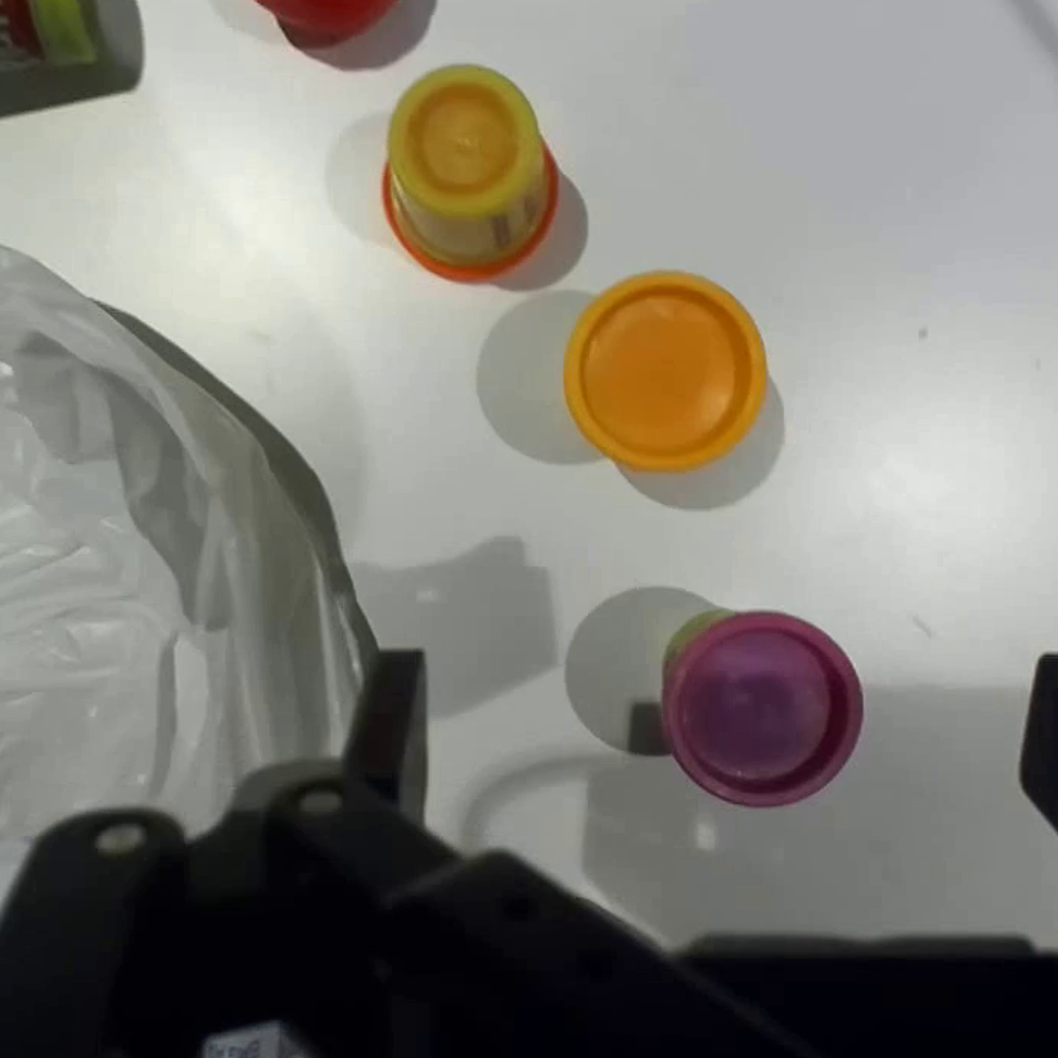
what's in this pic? A top-down view of small colourful tubs on a white surface, with a plastic-lined container on the left and black gripper parts in the foreground.
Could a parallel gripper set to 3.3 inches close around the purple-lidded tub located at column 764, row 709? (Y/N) Y
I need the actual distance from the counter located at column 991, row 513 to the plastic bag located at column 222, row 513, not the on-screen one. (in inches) 8.8
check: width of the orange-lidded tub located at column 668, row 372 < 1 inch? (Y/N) N
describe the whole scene Several small round tubs in yellow, orange, red and purple tones are spread over a glossy white surface, casting soft shadows. A container lined with whitish plastic takes up the left side, and a green item is cut off at the top left corner. Dark gripper parts cover the bottom of the view.
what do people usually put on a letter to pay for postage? a stamp
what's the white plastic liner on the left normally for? It lines a bin or similar container to keep it clean and make emptying easy.
